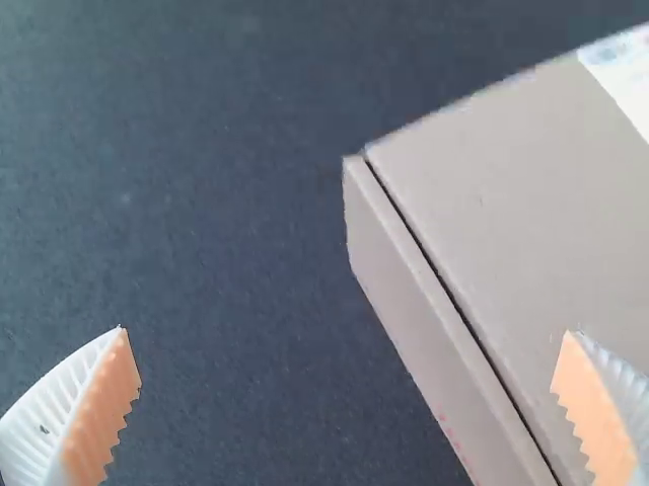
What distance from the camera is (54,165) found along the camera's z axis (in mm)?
273

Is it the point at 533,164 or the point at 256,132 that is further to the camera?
the point at 256,132

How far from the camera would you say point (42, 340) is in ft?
0.790

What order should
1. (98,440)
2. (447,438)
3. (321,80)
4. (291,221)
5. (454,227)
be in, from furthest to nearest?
(321,80)
(291,221)
(447,438)
(454,227)
(98,440)

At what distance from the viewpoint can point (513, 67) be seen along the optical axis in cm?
29.4

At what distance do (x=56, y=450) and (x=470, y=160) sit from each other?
0.459 ft

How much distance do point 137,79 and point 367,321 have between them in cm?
19.1

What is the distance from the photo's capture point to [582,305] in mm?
150

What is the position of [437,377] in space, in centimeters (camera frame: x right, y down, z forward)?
(3.1, 4.4, 19.3)

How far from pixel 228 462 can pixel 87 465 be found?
143 mm

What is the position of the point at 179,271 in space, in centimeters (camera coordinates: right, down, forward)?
(-8.0, 0.9, 25.4)

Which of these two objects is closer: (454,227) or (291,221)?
(454,227)

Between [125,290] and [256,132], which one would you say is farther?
[256,132]

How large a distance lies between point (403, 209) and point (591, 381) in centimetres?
7.9

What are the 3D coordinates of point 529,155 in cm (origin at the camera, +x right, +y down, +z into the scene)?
(5.7, -3.1, 16.7)

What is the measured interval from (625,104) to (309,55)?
7.10 inches

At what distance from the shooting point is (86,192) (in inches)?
10.52

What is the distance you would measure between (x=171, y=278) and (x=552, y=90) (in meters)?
0.186

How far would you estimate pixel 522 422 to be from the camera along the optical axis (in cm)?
14.3

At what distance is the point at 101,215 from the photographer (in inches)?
10.37

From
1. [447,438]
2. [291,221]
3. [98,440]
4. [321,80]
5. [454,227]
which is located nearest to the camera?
[98,440]

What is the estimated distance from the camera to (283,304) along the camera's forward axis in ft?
0.821

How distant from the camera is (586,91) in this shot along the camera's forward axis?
6.94 inches
